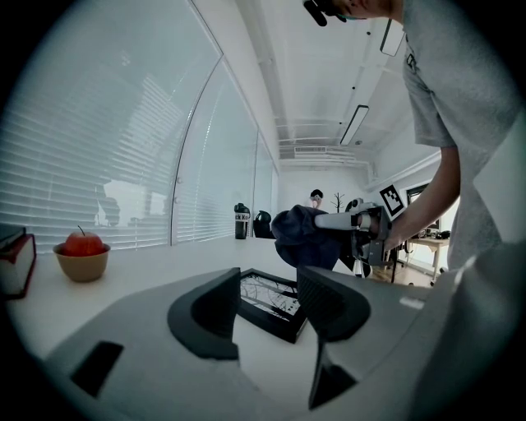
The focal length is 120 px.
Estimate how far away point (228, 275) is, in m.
0.076
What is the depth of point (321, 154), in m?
3.200
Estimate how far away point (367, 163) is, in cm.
294.5
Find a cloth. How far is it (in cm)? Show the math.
Pixel: (302, 244)
Endpoints: (274, 234), (338, 238)
Span in pixels = √((338 − 274)² + (238 − 234)²) = 64 px
Actual span ≈ 12.5 cm
Depth = focal length × actual span / span in pixels = 120 × 12.5 / 64 = 23.4 cm
